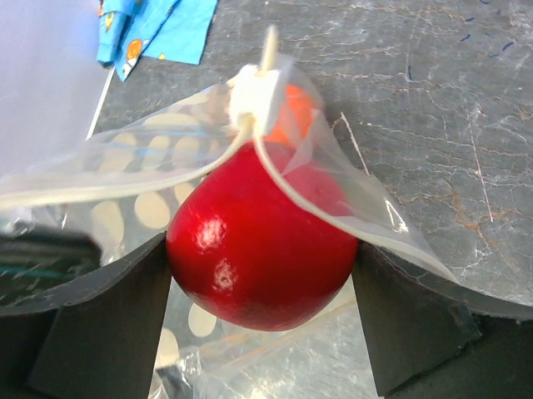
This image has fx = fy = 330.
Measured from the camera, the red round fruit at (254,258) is 110 millimeters away.
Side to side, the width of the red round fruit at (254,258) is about 66 millimeters.
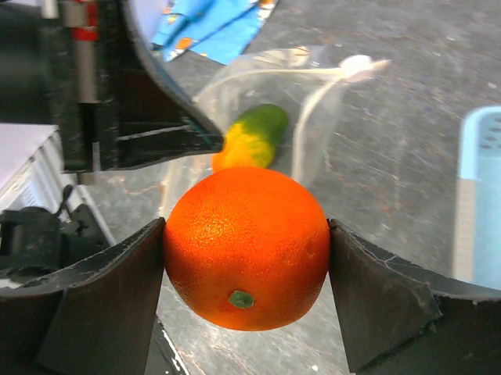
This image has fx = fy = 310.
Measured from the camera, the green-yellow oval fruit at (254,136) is 351 millimeters away.
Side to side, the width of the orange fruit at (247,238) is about 67 millimeters.
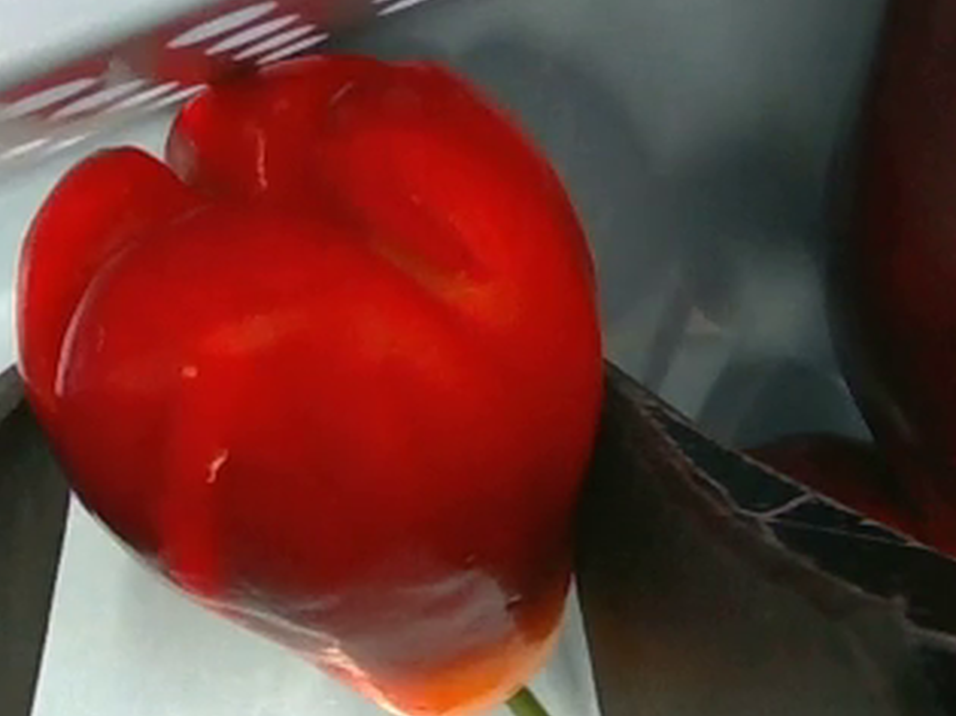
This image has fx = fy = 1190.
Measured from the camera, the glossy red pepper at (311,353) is 101 millimeters away.
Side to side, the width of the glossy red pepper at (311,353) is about 56 millimeters.
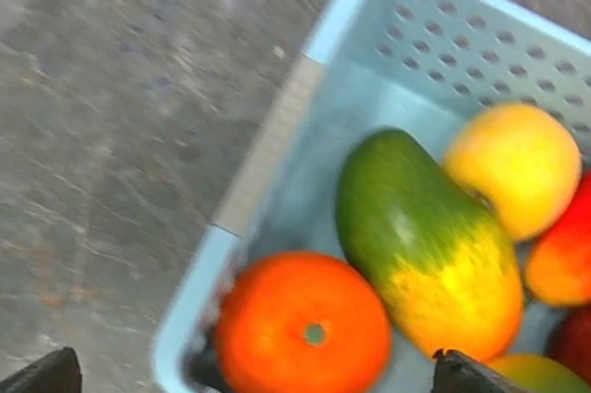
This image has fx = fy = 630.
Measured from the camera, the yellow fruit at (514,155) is 283 millimeters away.
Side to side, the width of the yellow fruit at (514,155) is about 59 millimeters.
